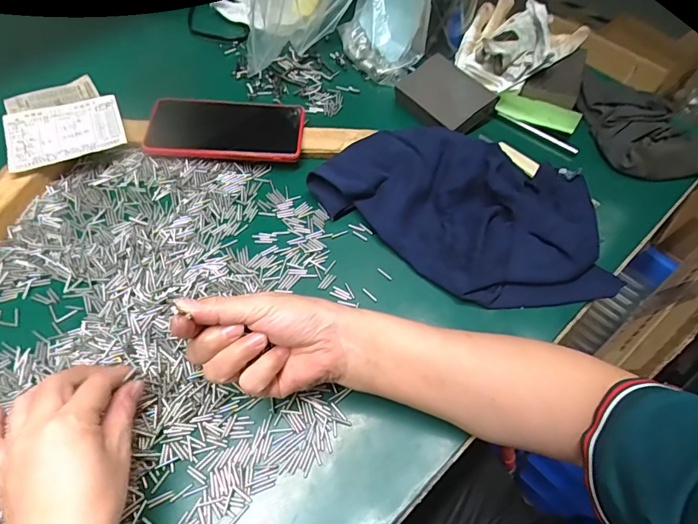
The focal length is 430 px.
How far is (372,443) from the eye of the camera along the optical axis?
328 millimetres

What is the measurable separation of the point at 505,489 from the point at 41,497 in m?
0.440

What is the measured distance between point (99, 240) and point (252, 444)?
0.809 feet

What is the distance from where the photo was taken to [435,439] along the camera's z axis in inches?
12.80

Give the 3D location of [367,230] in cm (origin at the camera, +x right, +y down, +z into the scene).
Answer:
(1.9, -3.1, 42.6)

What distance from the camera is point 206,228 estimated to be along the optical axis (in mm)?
424

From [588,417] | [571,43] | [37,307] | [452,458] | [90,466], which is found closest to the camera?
[90,466]

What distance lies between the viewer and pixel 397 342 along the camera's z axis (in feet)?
0.985

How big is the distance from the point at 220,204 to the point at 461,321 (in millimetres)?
265

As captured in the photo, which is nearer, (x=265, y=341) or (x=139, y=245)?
(x=265, y=341)

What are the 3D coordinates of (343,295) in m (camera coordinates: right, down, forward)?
(-0.005, 0.031, 0.391)

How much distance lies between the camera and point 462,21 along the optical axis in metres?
0.551

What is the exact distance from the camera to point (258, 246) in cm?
41.7

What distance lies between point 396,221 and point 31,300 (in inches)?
13.47

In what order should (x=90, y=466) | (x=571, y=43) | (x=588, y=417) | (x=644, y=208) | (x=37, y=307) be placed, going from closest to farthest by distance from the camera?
(x=90, y=466) < (x=588, y=417) < (x=37, y=307) < (x=644, y=208) < (x=571, y=43)

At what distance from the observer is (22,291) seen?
15.19 inches

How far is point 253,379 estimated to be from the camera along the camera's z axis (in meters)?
0.284

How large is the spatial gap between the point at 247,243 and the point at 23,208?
0.722ft

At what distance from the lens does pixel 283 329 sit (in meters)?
0.283

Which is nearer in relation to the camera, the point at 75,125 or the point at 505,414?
the point at 505,414

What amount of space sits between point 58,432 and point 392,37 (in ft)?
1.726

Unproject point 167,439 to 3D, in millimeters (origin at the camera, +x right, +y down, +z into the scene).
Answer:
(-138, 135, 323)

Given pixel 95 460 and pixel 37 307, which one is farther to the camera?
pixel 37 307
